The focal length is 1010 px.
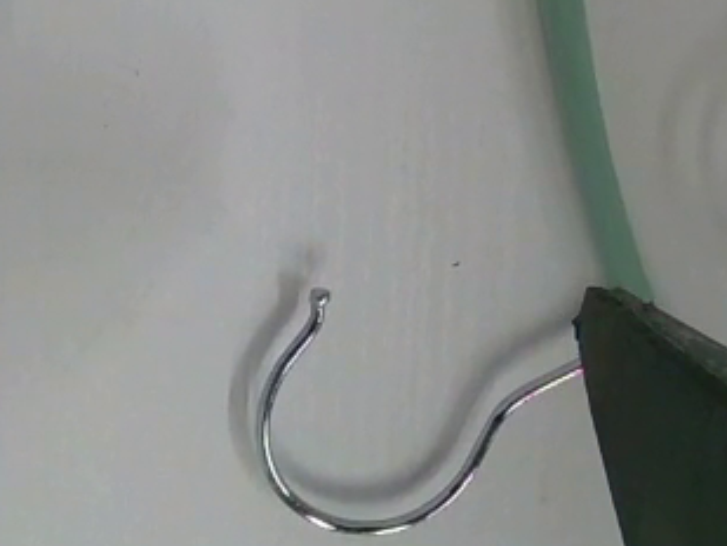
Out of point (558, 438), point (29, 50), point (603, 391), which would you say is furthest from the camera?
point (558, 438)

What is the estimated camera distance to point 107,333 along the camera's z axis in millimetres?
204

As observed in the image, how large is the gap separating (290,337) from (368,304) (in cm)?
1.8

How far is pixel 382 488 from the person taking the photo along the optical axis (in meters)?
0.224

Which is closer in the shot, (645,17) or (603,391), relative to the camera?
(603,391)

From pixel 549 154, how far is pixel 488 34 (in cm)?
2.8

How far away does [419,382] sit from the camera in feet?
0.721

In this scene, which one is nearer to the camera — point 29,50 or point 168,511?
point 29,50

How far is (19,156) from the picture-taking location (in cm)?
19.2

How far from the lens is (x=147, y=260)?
202 millimetres

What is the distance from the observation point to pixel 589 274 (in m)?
0.222

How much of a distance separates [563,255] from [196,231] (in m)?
0.078

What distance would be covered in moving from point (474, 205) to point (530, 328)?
0.030 metres

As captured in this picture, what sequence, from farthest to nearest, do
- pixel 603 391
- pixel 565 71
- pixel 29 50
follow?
pixel 565 71, pixel 29 50, pixel 603 391

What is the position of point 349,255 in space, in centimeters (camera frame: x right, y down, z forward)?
(-0.3, -0.4, 21.0)

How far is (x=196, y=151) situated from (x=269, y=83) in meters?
0.020

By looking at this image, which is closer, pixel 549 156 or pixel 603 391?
pixel 603 391

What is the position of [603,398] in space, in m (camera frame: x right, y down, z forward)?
(0.033, 0.017, 0.145)

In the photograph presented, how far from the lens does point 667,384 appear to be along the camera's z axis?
0.120 m

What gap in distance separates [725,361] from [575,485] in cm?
12.2

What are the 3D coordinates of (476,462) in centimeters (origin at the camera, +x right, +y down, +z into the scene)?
(2.4, 4.1, 22.5)

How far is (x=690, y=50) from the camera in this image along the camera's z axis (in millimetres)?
215

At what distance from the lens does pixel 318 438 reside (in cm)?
21.8
